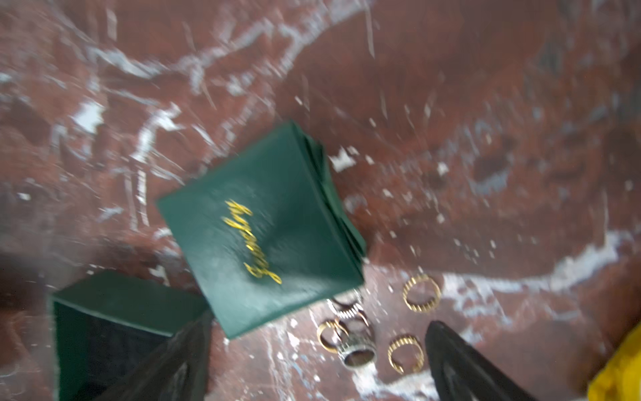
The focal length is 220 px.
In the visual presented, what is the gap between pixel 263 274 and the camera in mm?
117

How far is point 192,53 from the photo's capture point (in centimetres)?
12.5

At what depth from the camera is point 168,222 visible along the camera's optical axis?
120 mm

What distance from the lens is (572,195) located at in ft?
0.368

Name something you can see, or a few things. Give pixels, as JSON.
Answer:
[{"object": "rings", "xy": [358, 350]}]

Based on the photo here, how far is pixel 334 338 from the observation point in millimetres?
142

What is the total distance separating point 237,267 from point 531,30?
0.176m

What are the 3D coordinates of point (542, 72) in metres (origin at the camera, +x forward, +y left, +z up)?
(0.105, -0.107, 0.056)

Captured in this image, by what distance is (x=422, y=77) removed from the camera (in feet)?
0.368

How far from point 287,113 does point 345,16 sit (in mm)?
52

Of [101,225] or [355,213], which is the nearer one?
[355,213]

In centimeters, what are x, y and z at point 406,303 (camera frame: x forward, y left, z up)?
(13.1, -5.4, -5.5)

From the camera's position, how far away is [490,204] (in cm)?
11.8

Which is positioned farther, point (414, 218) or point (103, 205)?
point (103, 205)

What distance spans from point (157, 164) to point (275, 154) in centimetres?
8.5

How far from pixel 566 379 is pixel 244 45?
0.250m

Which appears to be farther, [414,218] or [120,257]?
[120,257]

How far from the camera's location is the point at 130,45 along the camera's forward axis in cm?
12.9
